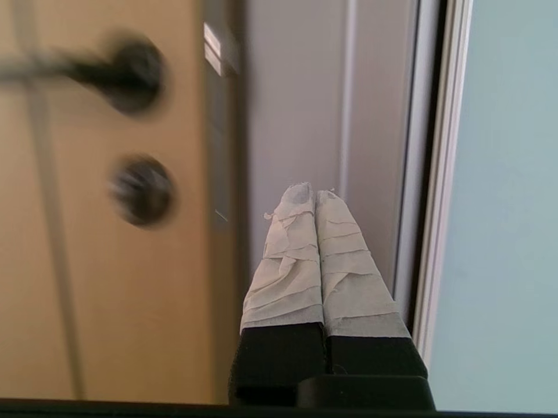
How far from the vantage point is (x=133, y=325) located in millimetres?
330

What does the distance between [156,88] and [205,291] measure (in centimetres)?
16.1

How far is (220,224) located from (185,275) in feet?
0.172

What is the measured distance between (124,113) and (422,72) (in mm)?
235

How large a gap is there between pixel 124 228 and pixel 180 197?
5.8 cm

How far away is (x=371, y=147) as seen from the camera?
0.327 metres

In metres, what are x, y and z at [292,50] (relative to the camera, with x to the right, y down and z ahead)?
(0.011, -0.138, 0.330)

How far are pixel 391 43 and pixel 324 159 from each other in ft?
0.352

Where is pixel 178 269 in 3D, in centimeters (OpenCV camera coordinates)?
(-8.2, 5.0, 30.9)

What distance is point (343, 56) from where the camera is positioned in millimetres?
316

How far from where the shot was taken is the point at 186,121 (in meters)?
0.277

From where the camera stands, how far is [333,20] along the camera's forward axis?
0.311 metres

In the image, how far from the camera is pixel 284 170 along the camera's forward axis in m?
0.358

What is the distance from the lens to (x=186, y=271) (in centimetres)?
30.7

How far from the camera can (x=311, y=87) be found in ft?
1.086

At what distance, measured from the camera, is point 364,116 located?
32.3cm

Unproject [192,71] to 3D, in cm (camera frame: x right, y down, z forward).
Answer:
(-6.2, -9.8, 26.9)

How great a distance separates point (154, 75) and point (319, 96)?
0.138 metres
